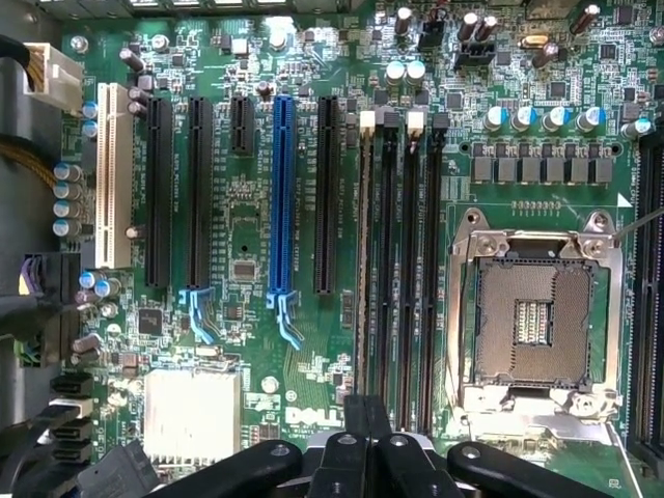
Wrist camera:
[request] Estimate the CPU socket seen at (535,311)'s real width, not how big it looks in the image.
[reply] About 7.9 cm across.
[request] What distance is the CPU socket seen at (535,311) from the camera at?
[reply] Depth: 18.7 cm.
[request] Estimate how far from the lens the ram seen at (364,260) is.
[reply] About 19.1 cm from the camera.
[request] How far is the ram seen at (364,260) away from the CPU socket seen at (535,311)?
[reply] Estimated: 8.2 cm.
